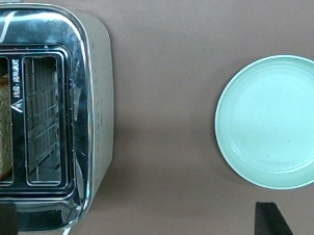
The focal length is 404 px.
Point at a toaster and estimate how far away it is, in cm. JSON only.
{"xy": [92, 106], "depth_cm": 43.3}
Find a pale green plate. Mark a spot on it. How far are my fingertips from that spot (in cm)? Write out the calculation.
Where the fingertips would meet: at (137, 211), depth ≈ 16.4 cm
Pale green plate: at (283, 122), depth ≈ 59.7 cm
Ahead = object depth - fingertip depth = 59.7 - 16.4 = 43.3 cm
Right of the fingertips ≈ 18.8 cm
Down from the fingertips ≈ 3.2 cm
Distance = √(ahead² + right² + down²) = √(43.3² + 18.8² + 3.2²) = 47.3 cm
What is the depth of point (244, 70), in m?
0.581
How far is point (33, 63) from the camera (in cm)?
44.1
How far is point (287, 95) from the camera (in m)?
0.595
